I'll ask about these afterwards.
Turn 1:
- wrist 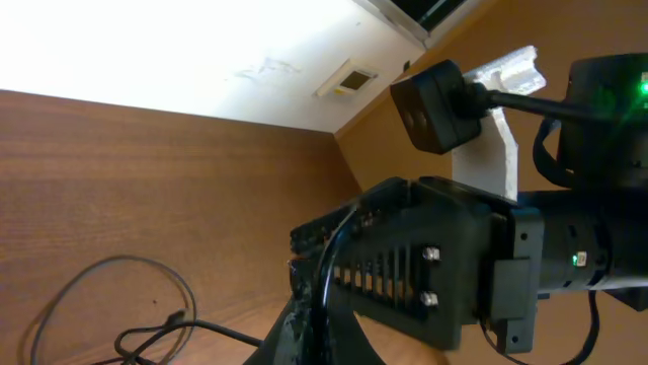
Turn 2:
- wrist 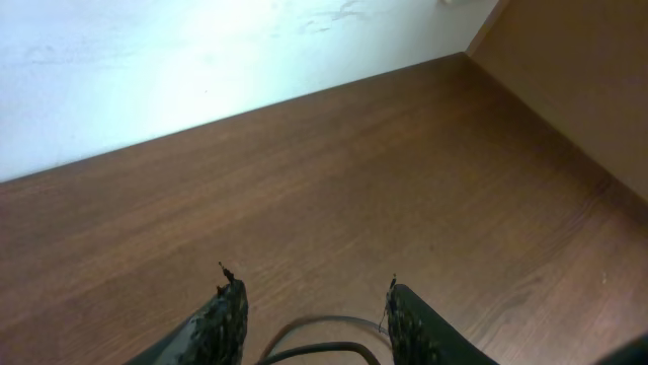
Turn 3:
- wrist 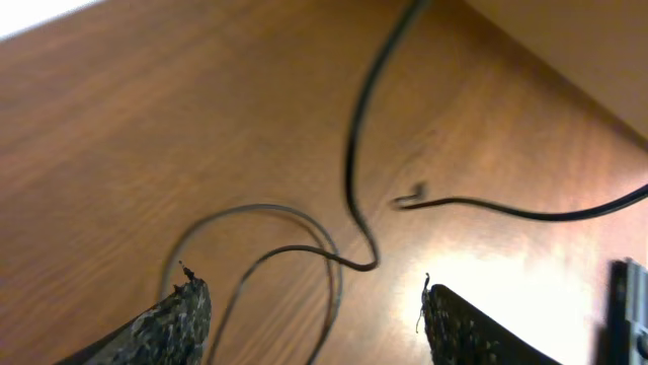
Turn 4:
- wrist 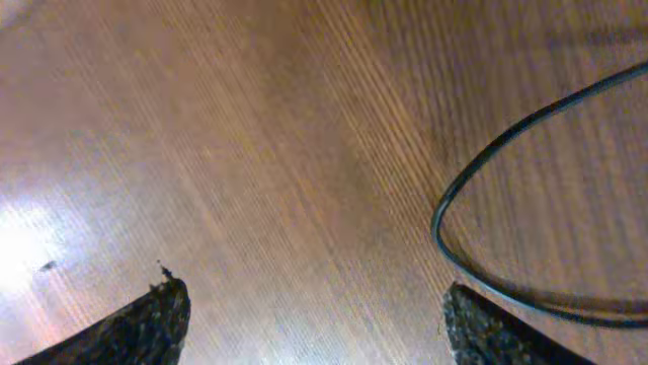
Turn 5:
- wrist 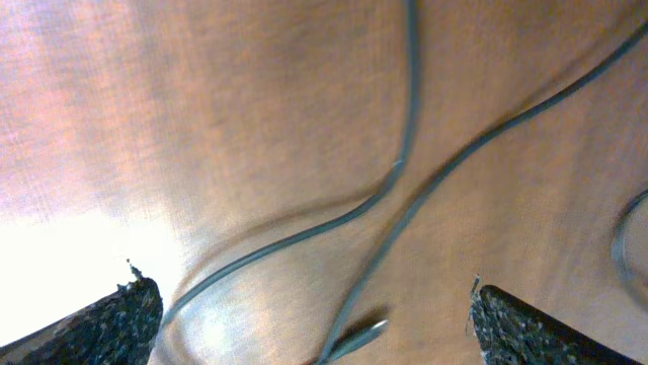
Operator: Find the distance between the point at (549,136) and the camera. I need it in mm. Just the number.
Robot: 164
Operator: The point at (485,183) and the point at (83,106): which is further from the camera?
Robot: point at (485,183)
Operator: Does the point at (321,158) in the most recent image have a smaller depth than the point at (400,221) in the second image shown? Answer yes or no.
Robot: yes
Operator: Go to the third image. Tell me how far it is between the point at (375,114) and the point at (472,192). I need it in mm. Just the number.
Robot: 167
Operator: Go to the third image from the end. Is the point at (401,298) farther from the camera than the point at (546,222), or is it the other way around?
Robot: point at (546,222)
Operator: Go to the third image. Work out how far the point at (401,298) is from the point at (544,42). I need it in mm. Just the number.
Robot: 611
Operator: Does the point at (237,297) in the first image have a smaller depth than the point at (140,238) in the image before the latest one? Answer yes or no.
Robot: no
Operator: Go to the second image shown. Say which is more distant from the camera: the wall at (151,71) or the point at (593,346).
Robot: point at (593,346)
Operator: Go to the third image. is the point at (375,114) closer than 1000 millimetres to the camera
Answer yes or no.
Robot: yes
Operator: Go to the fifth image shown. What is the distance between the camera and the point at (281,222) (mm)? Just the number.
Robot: 162
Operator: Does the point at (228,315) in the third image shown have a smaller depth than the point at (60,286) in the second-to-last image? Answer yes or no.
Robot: no
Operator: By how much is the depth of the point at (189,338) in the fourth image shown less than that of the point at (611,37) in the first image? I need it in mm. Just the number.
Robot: 473
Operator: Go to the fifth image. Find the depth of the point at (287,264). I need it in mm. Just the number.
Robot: 172
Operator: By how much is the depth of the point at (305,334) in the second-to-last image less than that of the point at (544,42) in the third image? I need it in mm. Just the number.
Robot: 492
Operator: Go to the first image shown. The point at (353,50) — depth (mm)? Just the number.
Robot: 720
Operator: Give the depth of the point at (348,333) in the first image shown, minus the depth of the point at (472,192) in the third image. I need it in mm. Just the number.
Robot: -374
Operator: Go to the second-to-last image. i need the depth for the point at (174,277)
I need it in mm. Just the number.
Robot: 156
